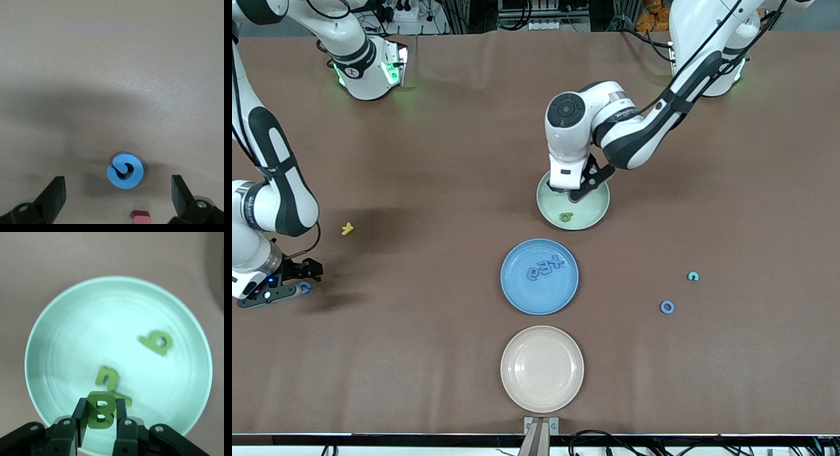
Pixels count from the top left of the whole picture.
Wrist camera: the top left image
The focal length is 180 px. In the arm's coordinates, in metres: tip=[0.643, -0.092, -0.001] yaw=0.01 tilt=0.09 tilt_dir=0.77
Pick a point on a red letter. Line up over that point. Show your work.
Red letter: pixel (141, 215)
Spot straight below the gripper: (118, 178)
Offset right in the picture ≈ 0.021 m
Offset up in the picture ≈ -0.035 m
Picture right, in the arm's axes = (cos(yaw), sin(yaw)) = (cos(0.01), sin(0.01)) = (1.000, 0.010)
Picture up, in the arm's axes = (-sin(yaw), cos(yaw)) = (-0.010, 1.000)
Move = offset right × picture right + offset up × picture up = 0.021 × (1.000, 0.010) + (-0.035) × (-0.010, 1.000) = (0.021, -0.035) m
Goal = tip + move = (0.643, -0.092) + (0.021, -0.035) = (0.664, -0.127) m
Length of the move = √(0.021² + (-0.035)²) = 0.041 m
Lined up to begin with (within 0.02 m)? 0.041 ≥ 0.02, so no
